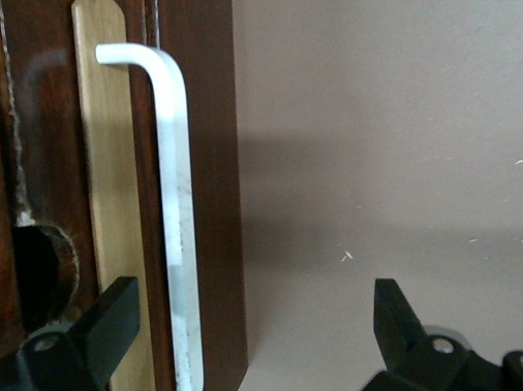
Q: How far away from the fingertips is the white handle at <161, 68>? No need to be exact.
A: 10 cm.
